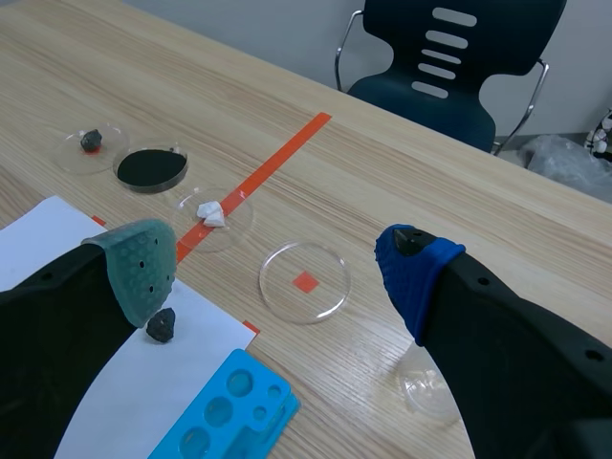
(1) camera to pixel (339, 110) distance pls
Reply in plain English.
Solution: The camera is 55.6cm from pixel (339, 110).
(2) the depth at pixel (135, 113)? Reply in plain English.
Solution: Roughly 52.9cm.
(3) Who's closer to the camera, pixel (571, 413) or pixel (189, 370)? Reply in plain English.
Solution: Pixel (571, 413).
